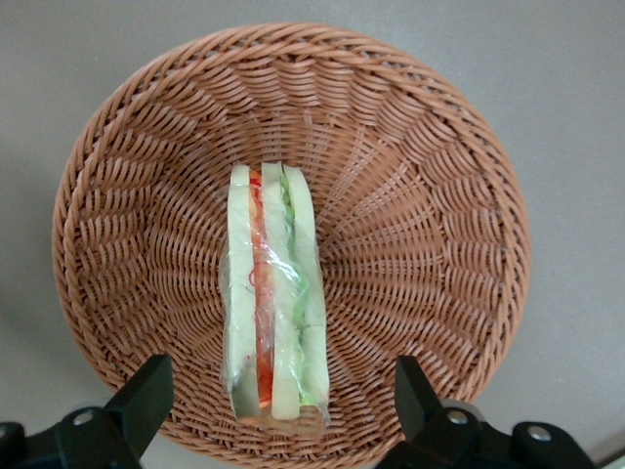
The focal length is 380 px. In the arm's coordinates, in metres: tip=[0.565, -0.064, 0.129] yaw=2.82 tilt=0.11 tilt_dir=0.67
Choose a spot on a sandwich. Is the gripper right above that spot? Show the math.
Sandwich: pixel (271, 313)
Where the gripper would land: (290, 343)
Gap right in the image ≈ -0.010 m
Gap up in the image ≈ 0.010 m
Image right, in the arm's axes = (cos(yaw), sin(yaw)) = (cos(2.82), sin(2.82)) = (-0.949, 0.316)
Image up, in the arm's axes = (-sin(yaw), cos(yaw)) = (-0.316, -0.949)
Move = gap right × image right + gap up × image up = -0.010 × (-0.949, 0.316) + 0.010 × (-0.316, -0.949) = (0.006, -0.013) m
Goal = tip + move = (0.565, -0.064) + (0.006, -0.013) = (0.571, -0.077) m
Length of the move = √(0.006² + (-0.013)²) = 0.014 m
Lined up (within 0.02 m)? 0.014 < 0.02, so yes
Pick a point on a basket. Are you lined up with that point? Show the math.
Basket: pixel (420, 195)
Where the gripper would land: (290, 343)
Gap right in the image ≈ 0.079 m
Gap up in the image ≈ 0.055 m
Image right, in the arm's axes = (cos(yaw), sin(yaw)) = (cos(2.82), sin(2.82)) = (-0.949, 0.316)
Image up, in the arm's axes = (-sin(yaw), cos(yaw)) = (-0.316, -0.949)
Move = gap right × image right + gap up × image up = 0.079 × (-0.949, 0.316) + 0.055 × (-0.316, -0.949) = (-0.092, -0.027) m
Goal = tip + move = (0.565, -0.064) + (-0.092, -0.027) = (0.473, -0.091) m
Length of the move = √((-0.092)² + (-0.027)²) = 0.096 m
Lined up (within 0.02 m)? 0.096 ≥ 0.02, so no
